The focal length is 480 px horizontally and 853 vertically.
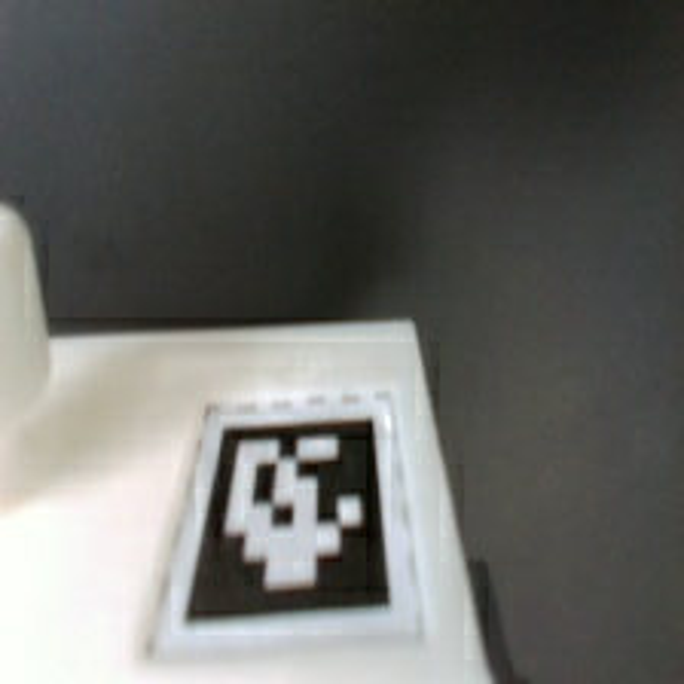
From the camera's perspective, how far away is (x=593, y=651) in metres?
0.14

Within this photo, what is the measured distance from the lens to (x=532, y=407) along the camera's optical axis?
0.12m

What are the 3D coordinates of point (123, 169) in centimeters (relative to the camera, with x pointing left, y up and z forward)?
(5.0, 2.1, 10.7)

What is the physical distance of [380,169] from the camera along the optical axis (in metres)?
0.11

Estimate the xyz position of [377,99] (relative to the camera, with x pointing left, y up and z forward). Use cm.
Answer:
(-0.6, 2.8, 10.3)

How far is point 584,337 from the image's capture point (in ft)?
0.37

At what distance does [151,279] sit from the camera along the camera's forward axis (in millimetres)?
113

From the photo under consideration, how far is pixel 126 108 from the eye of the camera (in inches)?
4.11

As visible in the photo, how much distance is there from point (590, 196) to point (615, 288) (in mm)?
14

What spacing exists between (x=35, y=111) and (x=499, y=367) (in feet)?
0.36

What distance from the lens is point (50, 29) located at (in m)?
0.10

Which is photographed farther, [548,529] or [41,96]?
[548,529]

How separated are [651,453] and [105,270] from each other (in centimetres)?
13.5

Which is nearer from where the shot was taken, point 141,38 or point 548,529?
point 141,38

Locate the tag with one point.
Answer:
(291, 520)

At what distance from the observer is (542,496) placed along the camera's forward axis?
4.89 inches

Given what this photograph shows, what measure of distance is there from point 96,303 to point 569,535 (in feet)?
0.40
